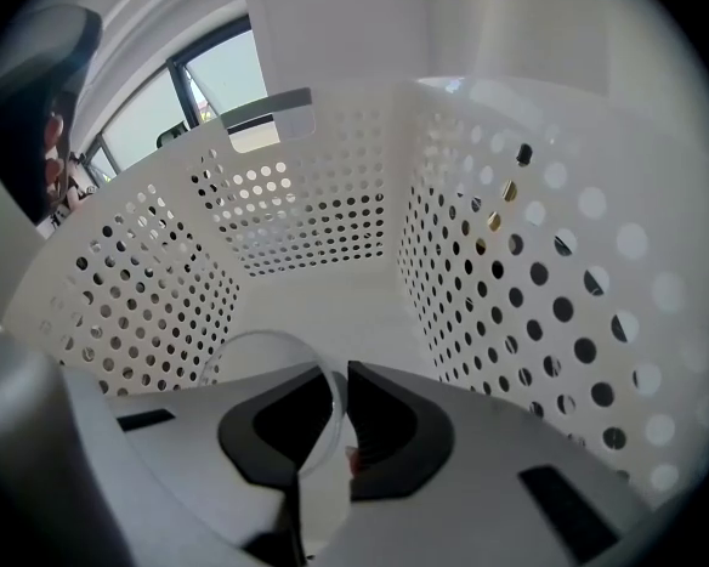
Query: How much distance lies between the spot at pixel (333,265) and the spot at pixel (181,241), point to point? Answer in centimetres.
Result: 18.7 centimetres
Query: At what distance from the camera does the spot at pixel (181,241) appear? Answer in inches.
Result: 5.5 inches
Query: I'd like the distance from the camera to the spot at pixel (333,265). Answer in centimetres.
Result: 25.4 centimetres
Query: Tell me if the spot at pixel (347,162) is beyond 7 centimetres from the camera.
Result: yes
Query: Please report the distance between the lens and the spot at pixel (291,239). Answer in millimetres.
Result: 213 millimetres
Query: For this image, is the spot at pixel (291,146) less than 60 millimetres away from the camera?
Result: no
